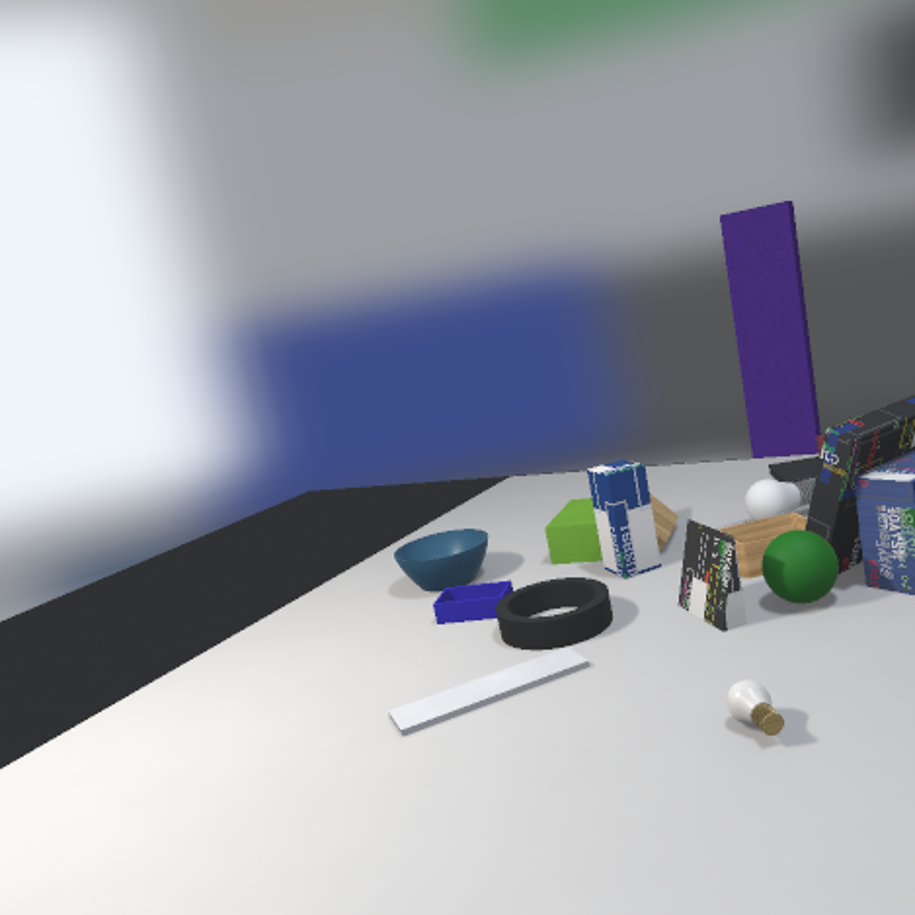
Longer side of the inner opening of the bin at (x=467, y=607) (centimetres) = 6
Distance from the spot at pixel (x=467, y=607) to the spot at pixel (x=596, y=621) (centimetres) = 13
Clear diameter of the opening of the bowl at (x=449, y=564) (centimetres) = 10
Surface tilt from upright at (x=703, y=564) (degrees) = 16
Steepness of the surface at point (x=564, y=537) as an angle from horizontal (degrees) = 89
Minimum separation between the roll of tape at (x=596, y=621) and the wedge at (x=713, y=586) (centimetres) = 5
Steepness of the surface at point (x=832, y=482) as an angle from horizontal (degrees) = 89
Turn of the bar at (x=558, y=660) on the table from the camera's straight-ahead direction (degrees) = 73
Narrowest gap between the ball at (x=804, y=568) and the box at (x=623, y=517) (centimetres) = 13
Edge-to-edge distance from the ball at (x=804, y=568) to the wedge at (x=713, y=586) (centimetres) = 3
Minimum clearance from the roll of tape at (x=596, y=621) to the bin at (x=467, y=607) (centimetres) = 1
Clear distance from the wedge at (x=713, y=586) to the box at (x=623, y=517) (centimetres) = 9
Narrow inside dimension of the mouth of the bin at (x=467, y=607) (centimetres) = 4
